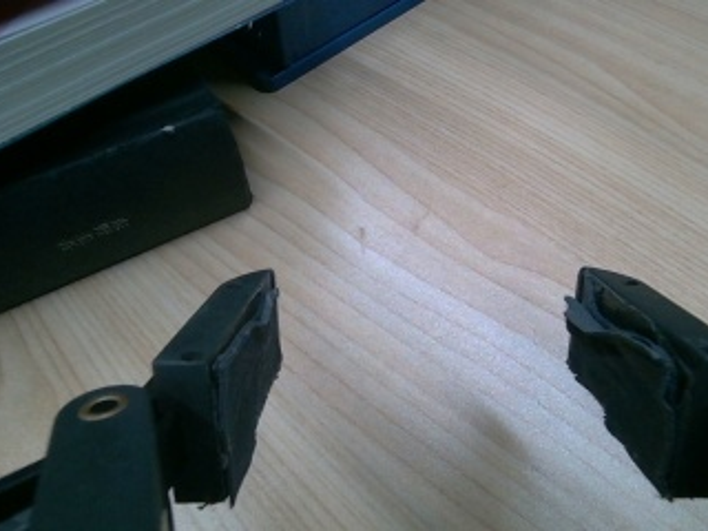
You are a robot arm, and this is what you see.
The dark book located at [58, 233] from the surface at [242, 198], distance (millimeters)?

Just about 50 millimeters.

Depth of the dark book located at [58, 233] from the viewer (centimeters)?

Around 13.0 centimeters.

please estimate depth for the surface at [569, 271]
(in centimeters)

Estimated at 14.5 centimeters.

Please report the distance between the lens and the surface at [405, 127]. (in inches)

Approximately 7.1 inches.

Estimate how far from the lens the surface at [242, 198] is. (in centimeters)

Looks like 15.4 centimeters.

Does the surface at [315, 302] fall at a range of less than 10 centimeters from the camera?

no

